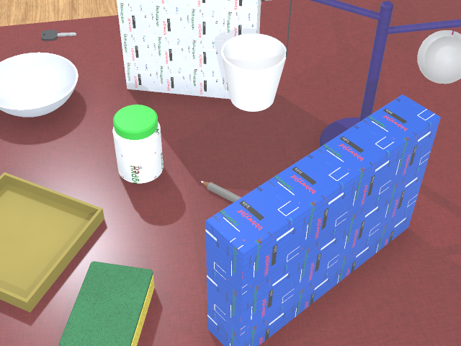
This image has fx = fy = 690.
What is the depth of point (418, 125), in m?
0.74
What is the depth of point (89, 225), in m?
0.86
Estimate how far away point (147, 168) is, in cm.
91.2
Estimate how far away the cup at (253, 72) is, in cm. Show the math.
True size ≈ 10.5 cm
Endpoints: (253, 33), (253, 111)
Apparent size = 111 − 33 = 78 px
Distance = focal length × true size ÷ apparent size = 690 × 10.5 ÷ 78 = 92.9 cm
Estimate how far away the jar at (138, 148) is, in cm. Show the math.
True size ≈ 10.5 cm
Endpoints: (133, 104), (142, 182)
Apparent size = √((142 − 133)² + (182 − 104)²) = 79 px
Distance = focal length × true size ÷ apparent size = 690 × 10.5 ÷ 79 = 91.7 cm
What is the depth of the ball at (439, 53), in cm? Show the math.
True size ≈ 6.4 cm
Endpoints: (439, 31), (439, 83)
Apparent size = 83 − 31 = 52 px
Distance = focal length × true size ÷ apparent size = 690 × 6.4 ÷ 52 = 84.9 cm
